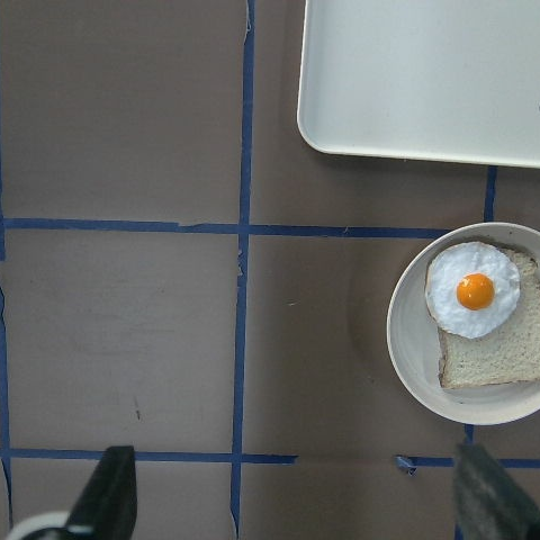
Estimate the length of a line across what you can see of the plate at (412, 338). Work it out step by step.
Physical size ≈ 20.0 cm
Opposite edges: (489, 223), (489, 423)
Size in pixels = 423 − 223 = 200 px
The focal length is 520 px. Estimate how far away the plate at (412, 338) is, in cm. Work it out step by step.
Depth = focal length × physical size ÷ size in pixels = 520 × 20.0 ÷ 200 = 52.0 cm
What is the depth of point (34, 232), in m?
0.514
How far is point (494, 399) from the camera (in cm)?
53.1
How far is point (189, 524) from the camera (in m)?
0.555
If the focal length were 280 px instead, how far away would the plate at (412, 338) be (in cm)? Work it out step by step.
Depth = focal length × physical size ÷ size in pixels = 280 × 20.0 ÷ 200 = 28.0 cm
